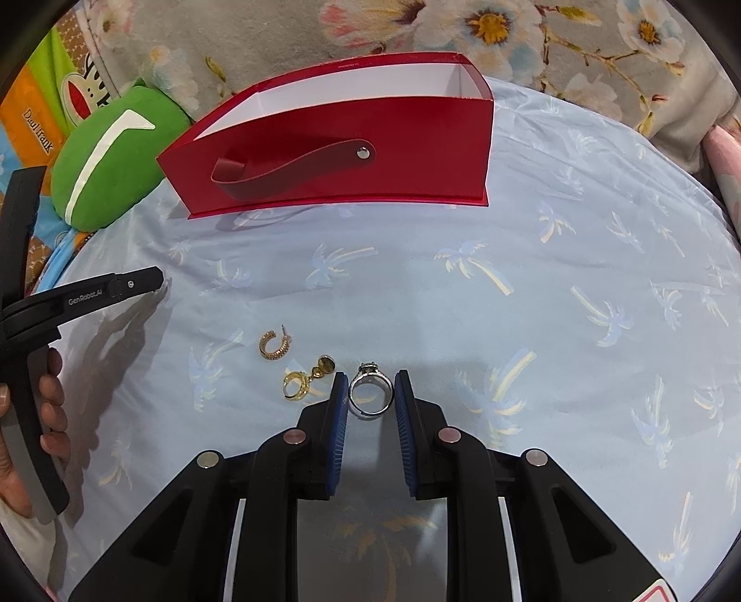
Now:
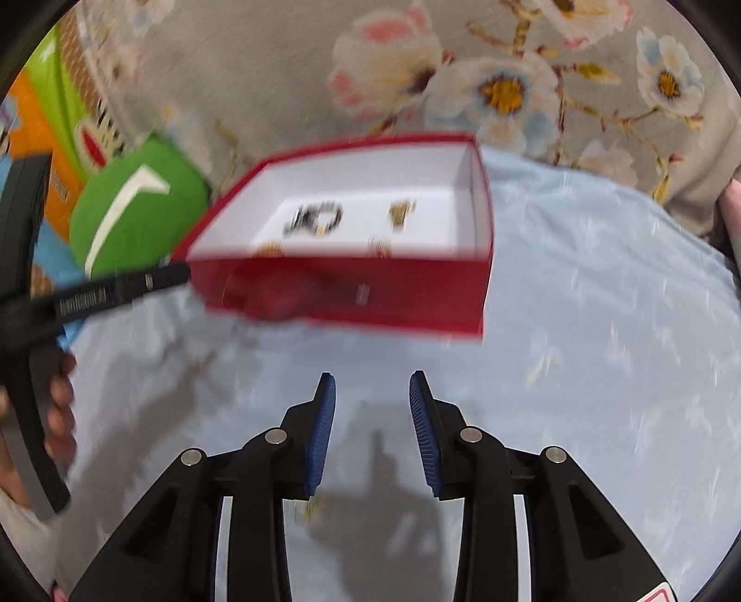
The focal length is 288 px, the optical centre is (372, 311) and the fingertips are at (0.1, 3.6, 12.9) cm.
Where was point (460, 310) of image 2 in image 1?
[462, 179]
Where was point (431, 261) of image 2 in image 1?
[433, 101]
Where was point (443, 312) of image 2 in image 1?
[446, 182]
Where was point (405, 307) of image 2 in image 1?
[407, 178]
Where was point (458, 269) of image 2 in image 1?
[461, 113]
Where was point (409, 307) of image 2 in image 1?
[410, 177]
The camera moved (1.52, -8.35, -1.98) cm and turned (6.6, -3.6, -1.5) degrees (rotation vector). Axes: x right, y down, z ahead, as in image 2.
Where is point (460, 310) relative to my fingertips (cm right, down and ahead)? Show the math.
Match in image 1: (462, 179)
Lens distortion: too large to triangulate
Depth by eye ≈ 21.7 cm
Right of the camera ≈ 6.8 cm
Down from the camera ≈ -0.1 cm
Offset = (right, down, depth) - fingertips = (6.8, -0.1, 21.7) - (0.1, 3.6, 12.9) = (6.7, -3.7, 8.8) cm
Between the fingers? no
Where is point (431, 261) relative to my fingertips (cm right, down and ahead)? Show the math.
Match in image 1: (433, 101)
Lens distortion: too large to triangulate
Depth by eye ≈ 18.2 cm
Right of the camera = (x - centre x) · depth / focal length = (431 - 372) · 18.2 / 288 = 3.7 cm
Down from the camera = (y - centre y) · depth / focal length = (261 - 311) · 18.2 / 288 = -3.2 cm
Offset = (right, down, depth) - fingertips = (3.7, -3.2, 18.2) - (0.1, 3.6, 12.9) = (3.6, -6.8, 5.3) cm
Between the fingers? no
